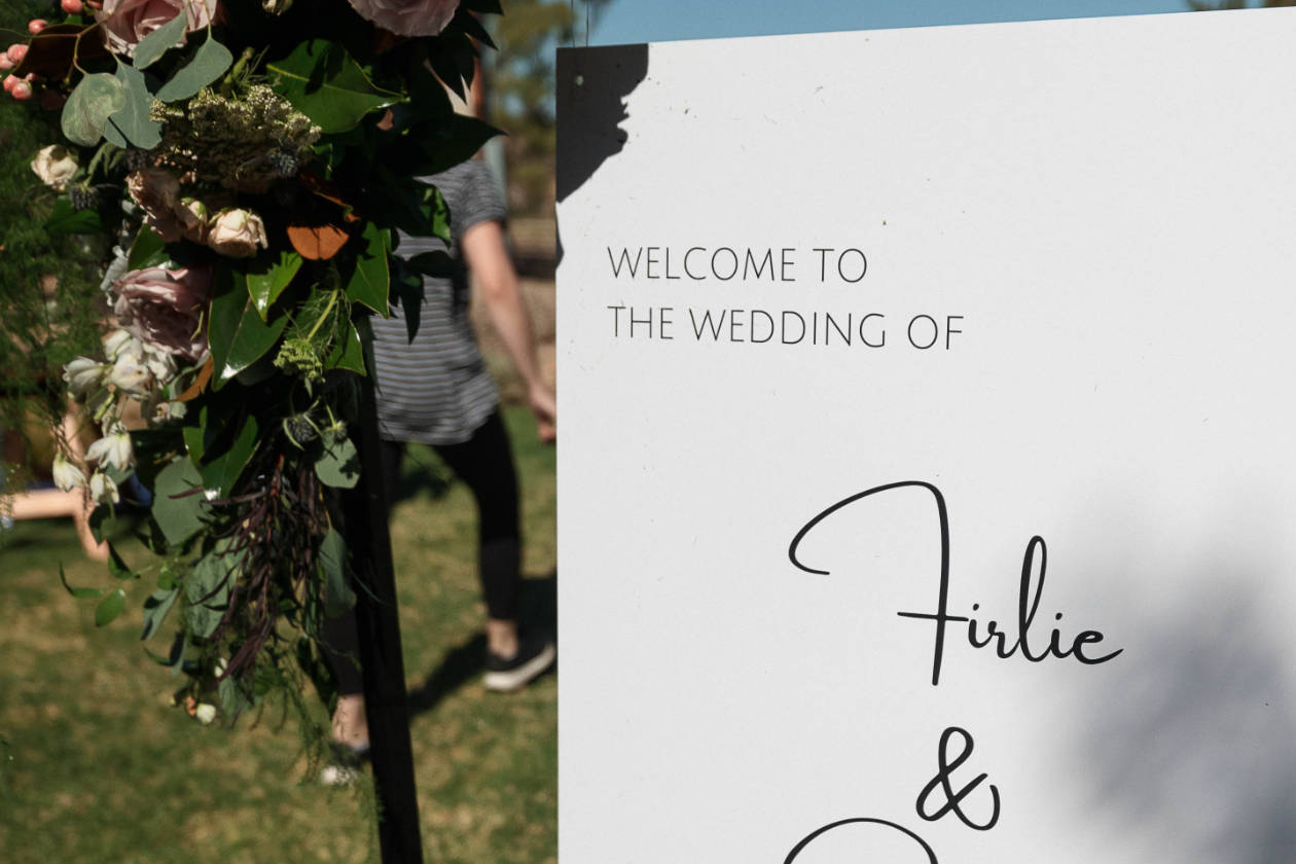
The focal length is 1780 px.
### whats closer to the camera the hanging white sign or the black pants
That would be the hanging white sign.

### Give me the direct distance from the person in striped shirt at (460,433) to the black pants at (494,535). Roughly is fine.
~0.3 metres

